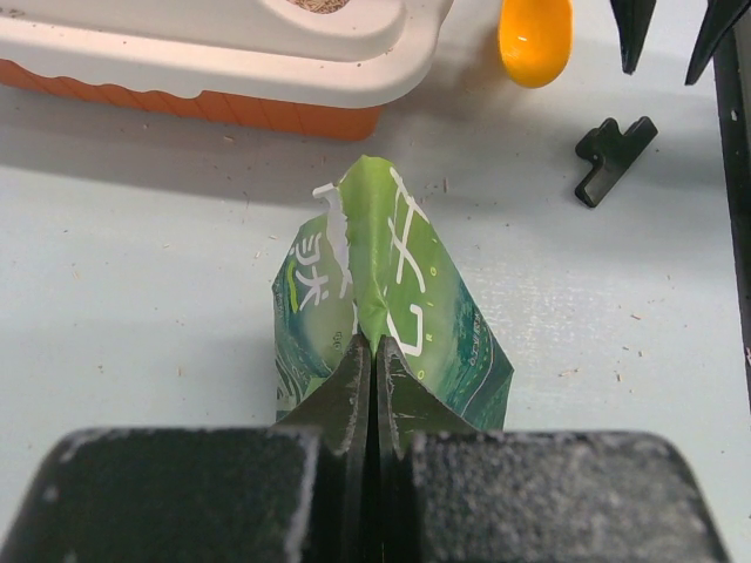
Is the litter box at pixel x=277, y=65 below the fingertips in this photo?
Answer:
No.
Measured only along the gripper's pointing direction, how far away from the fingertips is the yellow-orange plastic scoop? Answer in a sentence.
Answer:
That'd be 31.3 centimetres.
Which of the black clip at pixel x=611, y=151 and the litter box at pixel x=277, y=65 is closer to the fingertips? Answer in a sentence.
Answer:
My pick is the litter box.
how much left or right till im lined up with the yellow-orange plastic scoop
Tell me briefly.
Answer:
13.0 centimetres to the right, more or less.
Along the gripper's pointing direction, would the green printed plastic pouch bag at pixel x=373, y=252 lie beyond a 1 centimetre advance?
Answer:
Yes
